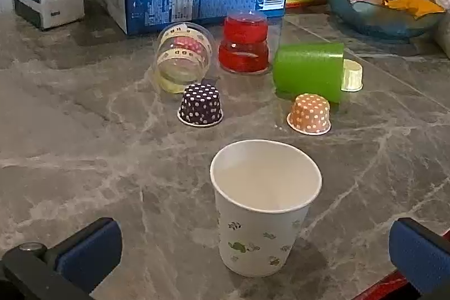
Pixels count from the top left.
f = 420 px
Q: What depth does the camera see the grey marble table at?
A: It's roughly 16.5 in from the lens.
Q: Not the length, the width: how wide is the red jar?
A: Something like 2.5 in.
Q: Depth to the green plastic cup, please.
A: Looks like 18.8 in.
